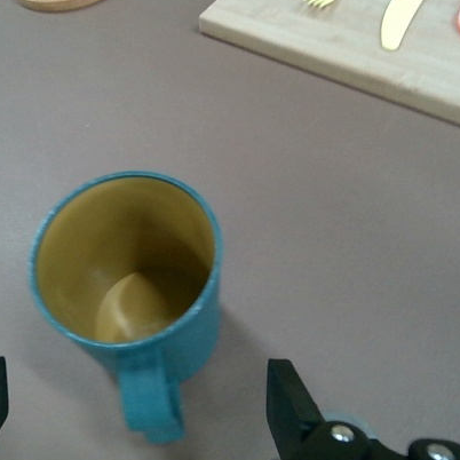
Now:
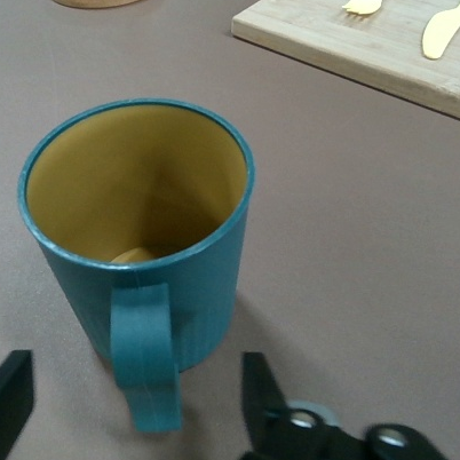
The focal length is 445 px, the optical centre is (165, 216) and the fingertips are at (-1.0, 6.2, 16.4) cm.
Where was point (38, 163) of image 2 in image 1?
[41, 249]
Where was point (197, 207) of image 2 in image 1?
[178, 241]
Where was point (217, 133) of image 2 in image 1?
[186, 198]
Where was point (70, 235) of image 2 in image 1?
[74, 286]
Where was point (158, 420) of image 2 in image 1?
[164, 437]
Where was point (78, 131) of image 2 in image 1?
[68, 210]
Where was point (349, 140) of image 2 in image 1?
[316, 142]
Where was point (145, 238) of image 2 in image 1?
[139, 262]
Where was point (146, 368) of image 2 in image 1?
[149, 418]
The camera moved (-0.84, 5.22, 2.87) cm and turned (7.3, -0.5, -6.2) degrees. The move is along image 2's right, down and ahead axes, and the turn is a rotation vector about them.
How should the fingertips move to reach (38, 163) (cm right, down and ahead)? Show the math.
Match in image 1: (41, 249)
Lens distortion: small
Without the rotation = (41, 249) rotated by (-7.3, 0.5, 6.2) degrees = (37, 293)
Shift in y = 293 − 163 = 130 px
Pixels from centre = 293 − 216 = 77 px
Depth = (focal length × move down − pixels from centre × move ahead) / shift = (445 × 5.22 − 77 × 2.87) / 130 = (2322.9 − 220.99) / 130 = 2101.91 / 130 = 16.2 cm
Right of the camera = (x − centre x) × depth / focal length = (38 − 165) × 16.2 / 445 = -4.6 cm
Down from the camera = (y − centre y) × depth / focal length = (163 − 216) × 16.2 / 445 = -1.9 cm
From the fingertips = (right, down, depth) − fingertips = (-4.6, -1.9, 16.2) − (-1.0, 6.2, 16.4) = (-3.6, -8.1, -0.2) cm
Between the fingers? no
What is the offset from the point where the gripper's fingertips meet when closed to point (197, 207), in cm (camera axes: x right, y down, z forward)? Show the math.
Match in image 1: (178, 241)
Lens distortion: small
Without the rotation = (178, 241) rotated by (-7.3, 0.5, 6.2) degrees = (176, 300)
Shift in y = 300 − 207 = 93 px
Pixels from centre = 300 − 216 = 84 px
Depth = (focal length × move down − pixels from centre × move ahead) / shift = (445 × 5.22 − 84 × 2.87) / 93 = (2322.9 − 241.08) / 93 = 2081.82 / 93 = 22.4 cm
Right of the camera = (x − centre x) × depth / focal length = (197 − 165) × 22.4 / 445 = 1.6 cm
Down from the camera = (y − centre y) × depth / focal length = (207 − 216) × 22.4 / 445 = -0.5 cm
From the fingertips = (right, down, depth) − fingertips = (1.6, -0.5, 22.4) − (-1.0, 6.2, 16.4) = (2.6, -6.7, 6.0) cm
Between the fingers? no
